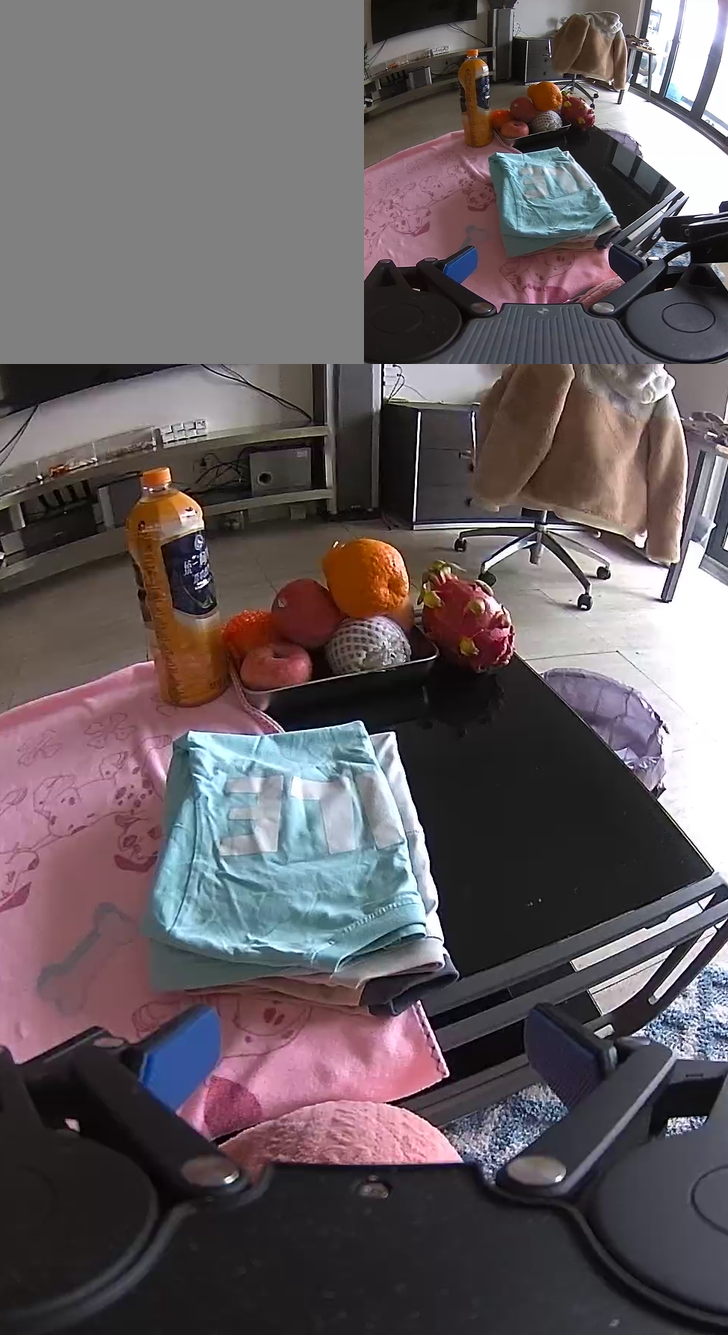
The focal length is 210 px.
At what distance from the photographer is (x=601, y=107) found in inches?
73.96

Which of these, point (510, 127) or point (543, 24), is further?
point (543, 24)

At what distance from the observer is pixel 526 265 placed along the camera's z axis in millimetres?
352

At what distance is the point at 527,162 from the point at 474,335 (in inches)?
17.69

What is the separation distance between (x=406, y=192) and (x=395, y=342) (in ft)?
1.698

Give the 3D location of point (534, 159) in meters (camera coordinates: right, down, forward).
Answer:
(-0.029, -0.054, 0.504)

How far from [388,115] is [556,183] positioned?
219.8cm

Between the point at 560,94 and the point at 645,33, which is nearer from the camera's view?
the point at 560,94

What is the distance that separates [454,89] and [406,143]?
3.756ft

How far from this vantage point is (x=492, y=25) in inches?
69.99

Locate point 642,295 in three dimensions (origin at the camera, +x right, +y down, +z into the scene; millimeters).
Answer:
(38, 43, 66)

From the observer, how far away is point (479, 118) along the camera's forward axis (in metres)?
0.535

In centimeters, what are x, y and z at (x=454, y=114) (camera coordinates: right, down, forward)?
(-77.7, -59.8, 161.1)

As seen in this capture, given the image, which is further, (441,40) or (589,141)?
(441,40)

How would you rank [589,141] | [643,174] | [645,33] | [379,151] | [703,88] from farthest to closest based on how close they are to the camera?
[645,33] > [703,88] > [379,151] > [589,141] > [643,174]

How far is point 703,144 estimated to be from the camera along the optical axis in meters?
1.614

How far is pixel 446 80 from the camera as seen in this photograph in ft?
6.065

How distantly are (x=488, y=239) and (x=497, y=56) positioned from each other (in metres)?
2.306

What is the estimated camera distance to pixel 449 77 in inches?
75.14

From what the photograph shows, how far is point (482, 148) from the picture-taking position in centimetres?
59.7

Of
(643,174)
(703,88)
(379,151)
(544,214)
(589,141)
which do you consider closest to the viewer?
(544,214)

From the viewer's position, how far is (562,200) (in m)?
0.409

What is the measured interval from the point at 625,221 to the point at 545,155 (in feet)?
0.827
